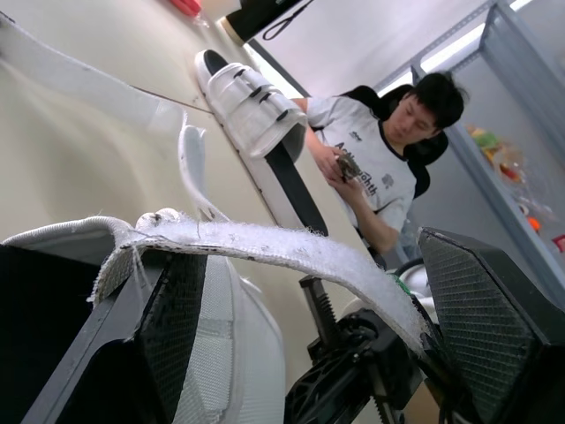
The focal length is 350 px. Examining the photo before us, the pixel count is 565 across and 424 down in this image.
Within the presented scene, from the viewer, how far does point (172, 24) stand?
0.424 m

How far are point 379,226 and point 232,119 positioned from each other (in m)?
0.835

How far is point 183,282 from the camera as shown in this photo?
74 millimetres

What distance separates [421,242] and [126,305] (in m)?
0.079

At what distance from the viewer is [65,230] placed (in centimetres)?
10.6

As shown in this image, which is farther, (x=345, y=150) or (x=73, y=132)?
(x=345, y=150)

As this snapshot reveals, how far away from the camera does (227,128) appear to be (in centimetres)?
38.2

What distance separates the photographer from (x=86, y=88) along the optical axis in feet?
0.708

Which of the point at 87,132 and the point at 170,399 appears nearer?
the point at 170,399

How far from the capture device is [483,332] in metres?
0.067

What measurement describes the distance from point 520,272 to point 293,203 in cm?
30.7

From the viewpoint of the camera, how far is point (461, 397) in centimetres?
7.2

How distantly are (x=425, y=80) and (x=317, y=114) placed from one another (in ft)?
1.136

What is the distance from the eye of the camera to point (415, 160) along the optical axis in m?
1.241

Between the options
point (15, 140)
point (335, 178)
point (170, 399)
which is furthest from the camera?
point (335, 178)

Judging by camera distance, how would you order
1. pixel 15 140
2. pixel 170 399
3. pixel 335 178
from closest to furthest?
pixel 170 399 → pixel 15 140 → pixel 335 178

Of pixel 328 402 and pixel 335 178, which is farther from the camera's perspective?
pixel 335 178

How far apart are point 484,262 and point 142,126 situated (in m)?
0.243

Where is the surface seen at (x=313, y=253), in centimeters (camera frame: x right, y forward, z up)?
(0.6, 7.2, -0.8)

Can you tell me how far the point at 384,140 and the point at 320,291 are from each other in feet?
3.393

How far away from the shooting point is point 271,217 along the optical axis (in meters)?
0.368

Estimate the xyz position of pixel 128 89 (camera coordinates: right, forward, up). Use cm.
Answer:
(-11.0, 24.2, 8.7)

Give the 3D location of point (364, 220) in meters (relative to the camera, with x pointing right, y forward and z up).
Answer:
(0.252, 1.093, -0.022)
